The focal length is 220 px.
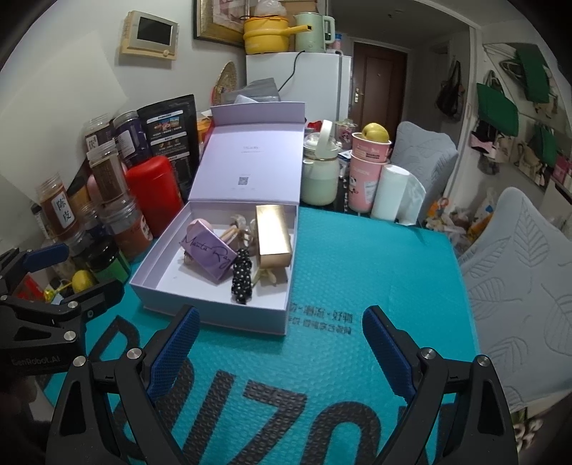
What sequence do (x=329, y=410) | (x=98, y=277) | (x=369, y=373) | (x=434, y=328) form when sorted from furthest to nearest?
(x=98, y=277) → (x=434, y=328) → (x=369, y=373) → (x=329, y=410)

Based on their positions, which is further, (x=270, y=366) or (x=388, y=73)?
(x=388, y=73)

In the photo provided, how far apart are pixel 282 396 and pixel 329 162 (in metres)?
0.429

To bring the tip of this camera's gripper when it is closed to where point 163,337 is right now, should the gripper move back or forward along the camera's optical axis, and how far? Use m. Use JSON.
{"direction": "back", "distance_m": 0.049}

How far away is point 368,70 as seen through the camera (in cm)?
254.0

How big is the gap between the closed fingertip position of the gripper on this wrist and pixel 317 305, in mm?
187

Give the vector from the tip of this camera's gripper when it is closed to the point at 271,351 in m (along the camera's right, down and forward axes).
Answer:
(-0.013, 0.096, 0.122)

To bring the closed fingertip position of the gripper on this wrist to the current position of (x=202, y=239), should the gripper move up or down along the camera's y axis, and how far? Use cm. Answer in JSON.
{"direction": "up", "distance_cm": 4.5}

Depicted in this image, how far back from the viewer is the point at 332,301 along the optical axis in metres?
0.307

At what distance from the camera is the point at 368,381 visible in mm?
213

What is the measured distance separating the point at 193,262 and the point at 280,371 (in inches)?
9.25

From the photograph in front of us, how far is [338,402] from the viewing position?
0.197m

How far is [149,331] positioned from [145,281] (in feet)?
0.252

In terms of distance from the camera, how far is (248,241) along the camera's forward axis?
0.367 meters

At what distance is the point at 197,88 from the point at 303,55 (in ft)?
1.673

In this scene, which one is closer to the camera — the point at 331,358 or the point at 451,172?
the point at 331,358

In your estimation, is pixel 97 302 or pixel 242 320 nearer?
pixel 97 302

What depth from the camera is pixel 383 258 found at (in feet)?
1.200

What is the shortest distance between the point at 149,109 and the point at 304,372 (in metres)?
0.572

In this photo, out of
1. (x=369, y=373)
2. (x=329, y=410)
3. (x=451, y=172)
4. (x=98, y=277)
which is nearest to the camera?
(x=329, y=410)

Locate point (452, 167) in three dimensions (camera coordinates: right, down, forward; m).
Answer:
(0.466, -0.210, 0.441)

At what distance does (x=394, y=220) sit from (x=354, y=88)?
358.0 cm

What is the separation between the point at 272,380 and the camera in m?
0.221

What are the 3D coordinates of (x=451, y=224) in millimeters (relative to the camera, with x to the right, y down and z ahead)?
(1543, -178, 1561)

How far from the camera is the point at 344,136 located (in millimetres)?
778

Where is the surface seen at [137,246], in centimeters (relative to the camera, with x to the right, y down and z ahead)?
(-27.1, 0.5, 35.2)

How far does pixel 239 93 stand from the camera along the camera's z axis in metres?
0.581
